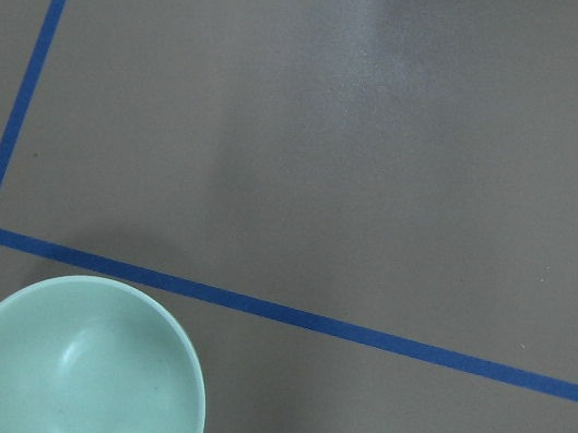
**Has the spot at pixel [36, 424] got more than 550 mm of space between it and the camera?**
nope

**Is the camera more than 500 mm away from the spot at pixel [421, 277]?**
nope

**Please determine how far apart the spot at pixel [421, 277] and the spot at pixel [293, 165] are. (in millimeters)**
~108 mm

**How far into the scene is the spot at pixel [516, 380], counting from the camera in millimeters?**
~311 mm

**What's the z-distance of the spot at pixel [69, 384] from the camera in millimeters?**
~306 mm

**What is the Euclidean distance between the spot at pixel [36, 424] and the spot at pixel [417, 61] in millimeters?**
~323 mm

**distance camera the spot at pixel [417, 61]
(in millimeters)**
~329 mm

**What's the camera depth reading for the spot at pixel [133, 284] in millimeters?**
~322 mm

